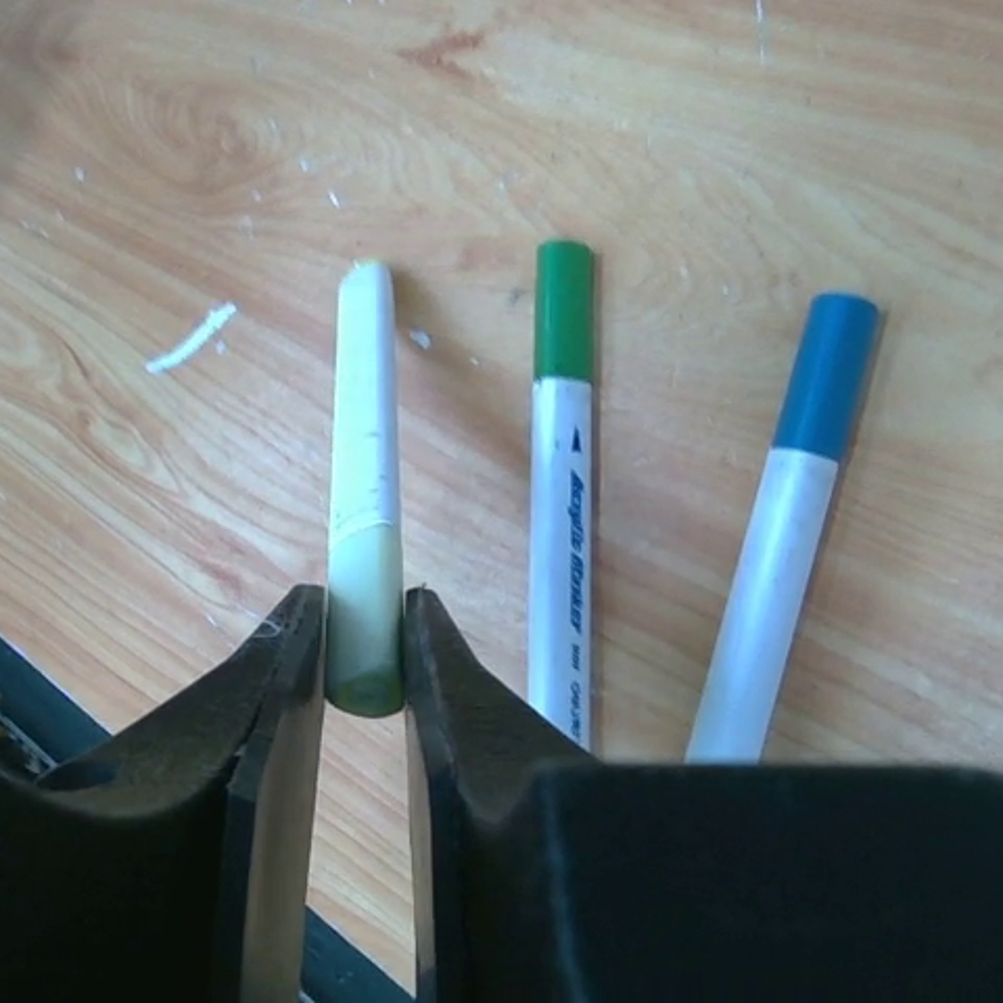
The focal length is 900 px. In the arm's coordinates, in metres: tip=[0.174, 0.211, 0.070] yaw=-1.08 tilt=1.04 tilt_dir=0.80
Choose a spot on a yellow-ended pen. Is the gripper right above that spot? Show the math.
Yellow-ended pen: pixel (362, 437)
Where the gripper would land: (365, 614)
Error right in the image ≈ -0.013 m
Error up in the image ≈ 0.034 m
Image right, in the arm's axes = (cos(yaw), sin(yaw)) = (cos(-1.08), sin(-1.08)) = (0.471, -0.882)
Image up, in the arm's axes = (-sin(yaw), cos(yaw)) = (0.882, 0.471)
Move = error right × image right + error up × image up = -0.013 × (0.471, -0.882) + 0.034 × (0.882, 0.471) = (0.024, 0.027) m
New position = tip + move = (0.174, 0.211) + (0.024, 0.027) = (0.198, 0.238) m
Distance to move = √(0.024² + 0.027²) = 0.036 m
Lined up (within 0.02 m)? 0.036 ≥ 0.02, so no
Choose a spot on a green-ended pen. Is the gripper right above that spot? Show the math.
Green-ended pen: pixel (561, 502)
Where the gripper would land: (365, 614)
Error right in the image ≈ 0.018 m
Error up in the image ≈ 0.022 m
Image right, in the arm's axes = (cos(yaw), sin(yaw)) = (cos(-1.08), sin(-1.08)) = (0.471, -0.882)
Image up, in the arm's axes = (-sin(yaw), cos(yaw)) = (0.882, 0.471)
Move = error right × image right + error up × image up = 0.018 × (0.471, -0.882) + 0.022 × (0.882, 0.471) = (0.028, -0.006) m
New position = tip + move = (0.174, 0.211) + (0.028, -0.006) = (0.202, 0.205) m
Distance to move = √(0.028² + (-0.006)²) = 0.029 m
Lined up (within 0.02 m)? 0.029 ≥ 0.02, so no
